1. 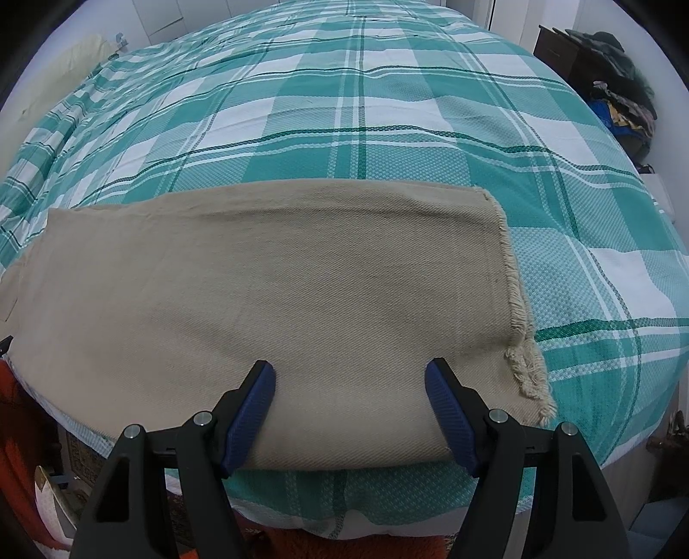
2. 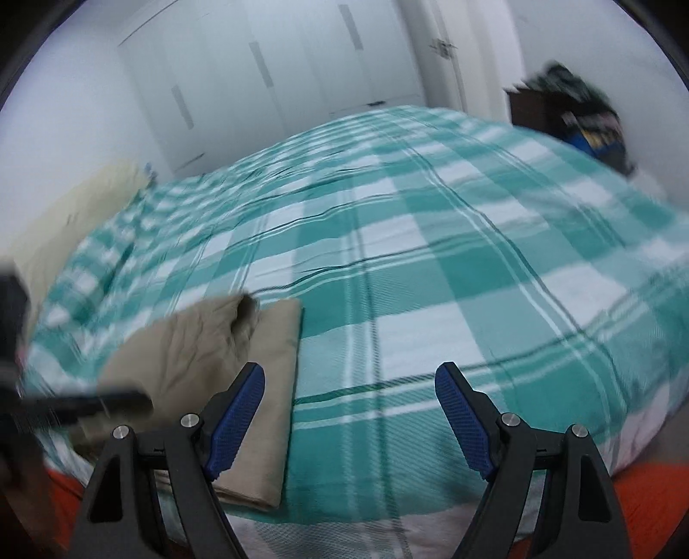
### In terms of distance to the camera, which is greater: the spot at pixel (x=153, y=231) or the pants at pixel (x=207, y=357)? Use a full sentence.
Given the spot at pixel (x=153, y=231) and the pants at pixel (x=207, y=357), the farther one from the lens is the spot at pixel (x=153, y=231).

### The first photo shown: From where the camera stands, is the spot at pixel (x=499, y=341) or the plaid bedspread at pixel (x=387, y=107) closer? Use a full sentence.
Comparing how far the spot at pixel (x=499, y=341) and the plaid bedspread at pixel (x=387, y=107) are from the camera, the nearer is the spot at pixel (x=499, y=341).

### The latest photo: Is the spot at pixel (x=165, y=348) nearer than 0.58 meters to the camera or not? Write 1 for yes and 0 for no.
1

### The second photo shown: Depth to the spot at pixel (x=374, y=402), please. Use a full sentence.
Along the camera's viewing axis, the spot at pixel (x=374, y=402) is 0.168 meters out.

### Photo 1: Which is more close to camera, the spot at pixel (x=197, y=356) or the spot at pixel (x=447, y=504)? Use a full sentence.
Between the spot at pixel (x=197, y=356) and the spot at pixel (x=447, y=504), the lens is nearest to the spot at pixel (x=447, y=504).

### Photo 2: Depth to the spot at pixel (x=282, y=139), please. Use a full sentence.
Measured from the camera, the spot at pixel (x=282, y=139) is 1.912 meters away.

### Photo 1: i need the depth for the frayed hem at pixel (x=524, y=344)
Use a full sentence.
The camera depth at the frayed hem at pixel (x=524, y=344) is 0.102 meters.

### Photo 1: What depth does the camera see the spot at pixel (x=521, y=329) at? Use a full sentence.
The range from the camera to the spot at pixel (x=521, y=329) is 0.102 meters.

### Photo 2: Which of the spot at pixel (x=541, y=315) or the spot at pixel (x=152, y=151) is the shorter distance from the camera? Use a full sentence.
Between the spot at pixel (x=152, y=151) and the spot at pixel (x=541, y=315), the nearer to the camera turns out to be the spot at pixel (x=541, y=315).

